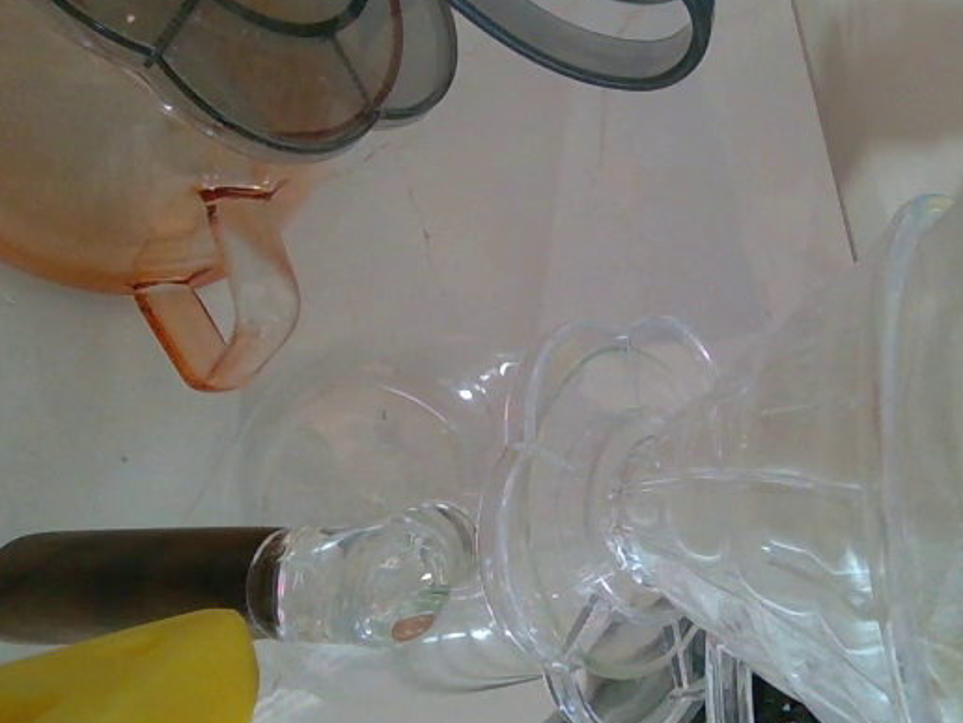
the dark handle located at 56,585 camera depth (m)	0.136
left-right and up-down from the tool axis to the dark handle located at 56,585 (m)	left 0.100 / down 0.022
